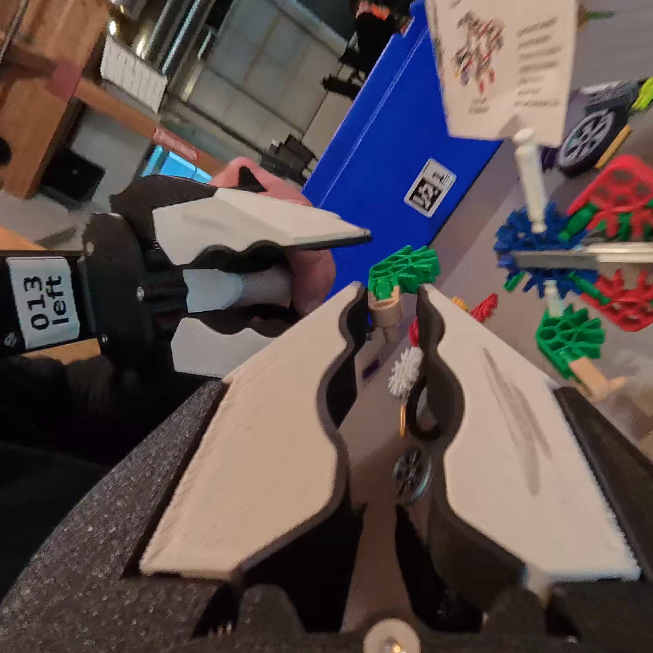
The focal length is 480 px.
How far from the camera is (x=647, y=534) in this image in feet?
0.200

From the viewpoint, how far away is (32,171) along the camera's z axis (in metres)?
4.998

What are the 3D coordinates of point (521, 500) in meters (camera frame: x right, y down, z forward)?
(0.029, 0.026, 0.068)

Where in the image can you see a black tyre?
(422, 419)

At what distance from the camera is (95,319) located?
25.5 cm

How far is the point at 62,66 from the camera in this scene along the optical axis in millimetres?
4544

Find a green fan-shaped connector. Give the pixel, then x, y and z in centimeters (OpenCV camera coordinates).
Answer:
(402, 269), at (2.7, -1.9, 15.9)

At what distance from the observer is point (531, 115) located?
0.537ft

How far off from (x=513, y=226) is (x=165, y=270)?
5.98 inches

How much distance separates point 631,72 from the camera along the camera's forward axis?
21.1 cm

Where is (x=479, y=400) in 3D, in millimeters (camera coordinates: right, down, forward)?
(29, 14, 88)

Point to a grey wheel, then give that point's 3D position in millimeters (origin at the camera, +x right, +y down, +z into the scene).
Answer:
(411, 468), at (53, 86, 285)

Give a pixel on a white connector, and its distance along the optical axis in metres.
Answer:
[406,372], 0.344 metres

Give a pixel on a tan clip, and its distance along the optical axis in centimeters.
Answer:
(385, 312), 14.7 centimeters

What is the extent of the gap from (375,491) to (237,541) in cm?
26.7

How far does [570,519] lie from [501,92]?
0.173m

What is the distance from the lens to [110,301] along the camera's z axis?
0.243 meters

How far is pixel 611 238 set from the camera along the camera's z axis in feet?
0.479
